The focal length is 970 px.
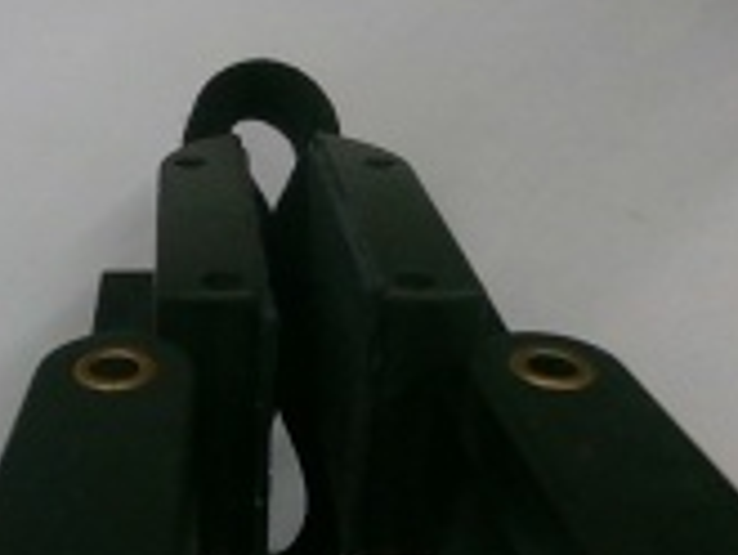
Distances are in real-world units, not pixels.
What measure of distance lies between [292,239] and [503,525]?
0.04 metres

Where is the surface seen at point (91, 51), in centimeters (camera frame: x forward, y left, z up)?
(14.8, 4.4, 3.6)

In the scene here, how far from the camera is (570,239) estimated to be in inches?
5.34

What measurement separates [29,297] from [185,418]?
70mm

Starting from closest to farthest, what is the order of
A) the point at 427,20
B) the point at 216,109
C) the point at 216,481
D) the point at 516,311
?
the point at 216,481 → the point at 216,109 → the point at 516,311 → the point at 427,20

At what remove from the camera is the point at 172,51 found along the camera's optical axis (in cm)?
14.8

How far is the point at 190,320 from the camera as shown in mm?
78

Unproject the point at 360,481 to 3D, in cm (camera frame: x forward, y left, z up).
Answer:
(8.3, 0.1, -1.7)

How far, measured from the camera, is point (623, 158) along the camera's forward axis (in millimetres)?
142

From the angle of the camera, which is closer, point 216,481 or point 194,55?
point 216,481

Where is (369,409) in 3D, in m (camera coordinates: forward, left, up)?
(0.080, 0.000, -0.011)

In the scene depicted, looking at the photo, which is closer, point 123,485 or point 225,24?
point 123,485

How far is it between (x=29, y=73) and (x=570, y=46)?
0.272 ft

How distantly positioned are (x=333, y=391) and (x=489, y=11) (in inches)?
3.37

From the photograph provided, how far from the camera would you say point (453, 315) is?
7.9cm

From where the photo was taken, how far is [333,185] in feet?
0.31

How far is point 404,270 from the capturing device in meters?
0.08

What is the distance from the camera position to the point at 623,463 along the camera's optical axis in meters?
0.07

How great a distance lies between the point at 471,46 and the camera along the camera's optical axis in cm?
15.0

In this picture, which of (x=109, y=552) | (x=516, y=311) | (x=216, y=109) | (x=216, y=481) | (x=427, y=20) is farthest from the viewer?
(x=427, y=20)

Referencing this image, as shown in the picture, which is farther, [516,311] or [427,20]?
[427,20]
